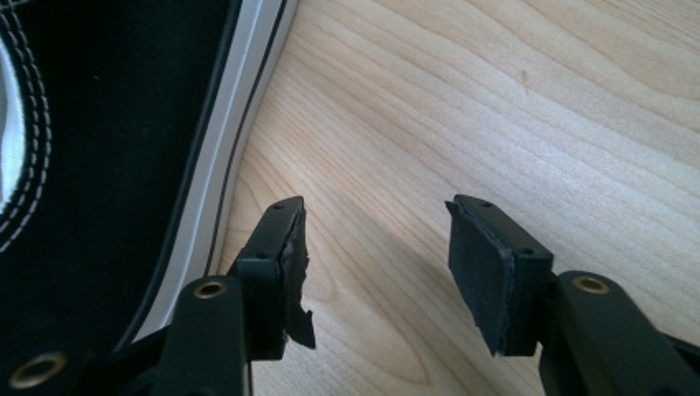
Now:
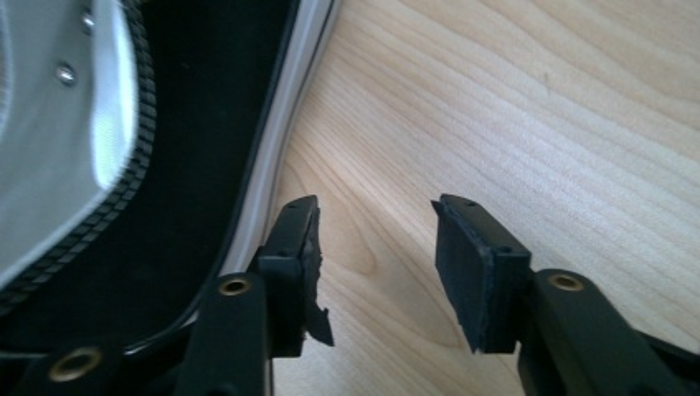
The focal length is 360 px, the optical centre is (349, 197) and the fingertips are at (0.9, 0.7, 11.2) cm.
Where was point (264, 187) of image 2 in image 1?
[205, 209]
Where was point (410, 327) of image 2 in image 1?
[372, 361]
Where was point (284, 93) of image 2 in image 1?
[227, 102]
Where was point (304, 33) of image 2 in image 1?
[250, 34]
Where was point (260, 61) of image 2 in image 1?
[192, 68]
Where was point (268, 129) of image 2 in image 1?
[206, 145]
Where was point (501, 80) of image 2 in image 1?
[473, 79]
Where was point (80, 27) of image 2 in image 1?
out of view
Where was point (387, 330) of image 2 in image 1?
[349, 363]
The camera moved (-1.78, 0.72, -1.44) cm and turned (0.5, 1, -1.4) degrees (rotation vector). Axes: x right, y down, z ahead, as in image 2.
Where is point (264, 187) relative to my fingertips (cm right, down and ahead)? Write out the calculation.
Same point in image 1: (205, 209)
Lens distortion: small
Corrected for the turn = (205, 209) rotated by (-0.5, -1, 1.4) degrees = (197, 209)
Disparity in x = 197 − 264 = -67 px
Pixels from centre = 197 − 349 = -152 px
Depth = (focal length × move right − pixels from centre × move ahead) ÷ disparity = (360 × (-1.78) − (-152) × (-1.44)) ÷ (-67) = (-640.8 − 218.88) ÷ (-67) = -859.68 ÷ (-67) = 12.8 cm
Right of the camera = (x − centre x) × depth ÷ focal length = (264 − 349) × 12.8 ÷ 360 = -3.0 cm
Down from the camera = (y − centre y) × depth ÷ focal length = (187 − 197) × 12.8 ÷ 360 = -0.4 cm
Offset = (right, down, depth) − fingertips = (-3.0, -0.4, 12.8) − (0.9, 0.7, 11.2) = (-3.9, -1.1, 1.6) cm
Between the fingers? no
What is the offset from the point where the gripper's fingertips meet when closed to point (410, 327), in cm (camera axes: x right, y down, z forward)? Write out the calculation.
Same point in image 1: (372, 361)
Lens distortion: small
Corrected for the turn = (372, 361) rotated by (-0.5, -1, 1.4) degrees = (362, 365)
Disparity in x = 362 − 410 = -48 px
Pixels from centre = 362 − 349 = 13 px
Depth = (focal length × move right − pixels from centre × move ahead) ÷ disparity = (360 × (-1.78) − 13 × (-1.44)) ÷ (-48) = (-640.8 − (-18.72)) ÷ (-48) = -622.08 ÷ (-48) = 13.0 cm
Right of the camera = (x − centre x) × depth ÷ focal length = (410 − 349) × 13.0 ÷ 360 = 2.2 cm
Down from the camera = (y − centre y) × depth ÷ focal length = (327 − 197) × 13.0 ÷ 360 = 4.7 cm
Offset = (right, down, depth) − fingertips = (2.2, 4.7, 13.0) − (0.9, 0.7, 11.2) = (1.3, 4.0, 1.8) cm
Between the fingers? no
